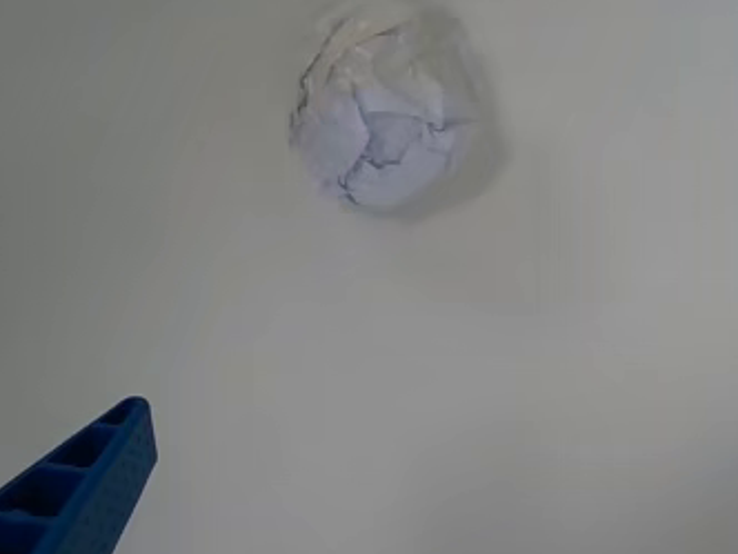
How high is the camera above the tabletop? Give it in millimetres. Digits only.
343
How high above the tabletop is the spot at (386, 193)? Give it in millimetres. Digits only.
40
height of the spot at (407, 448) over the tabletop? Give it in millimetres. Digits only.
0
